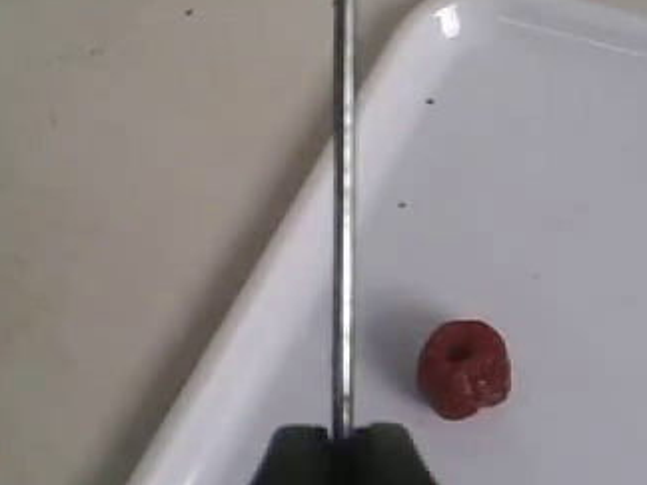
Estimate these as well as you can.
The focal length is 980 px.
* **the spot at pixel (504, 438) z-depth (metres):** 0.252
* **sensor-to-spot at pixel (244, 382) distance (metres):** 0.269
* **the spot at pixel (520, 158) distance from lens (metres):** 0.287
* **the spot at pixel (472, 78) / the spot at pixel (504, 438) distance (metres):** 0.113
